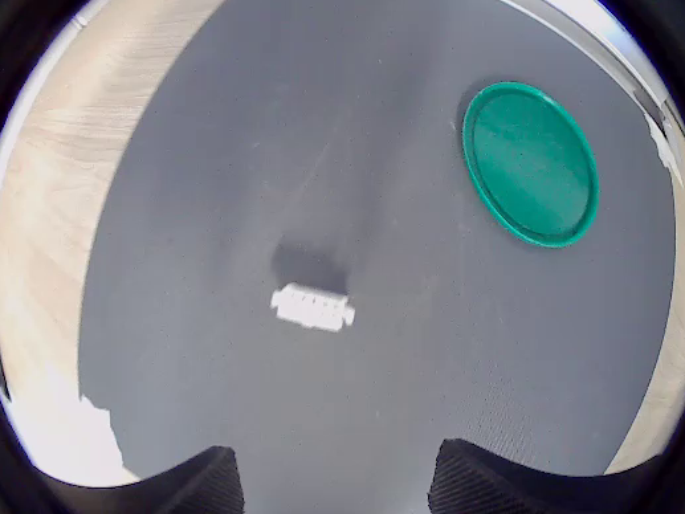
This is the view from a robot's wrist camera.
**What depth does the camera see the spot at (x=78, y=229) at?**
0.159 m

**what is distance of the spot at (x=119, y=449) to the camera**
0.149 m

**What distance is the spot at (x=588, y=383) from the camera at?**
0.148 m

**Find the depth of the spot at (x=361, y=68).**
0.160 m

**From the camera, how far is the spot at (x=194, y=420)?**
0.150 m

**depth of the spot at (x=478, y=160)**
0.154 m

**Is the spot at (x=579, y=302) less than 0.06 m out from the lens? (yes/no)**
No

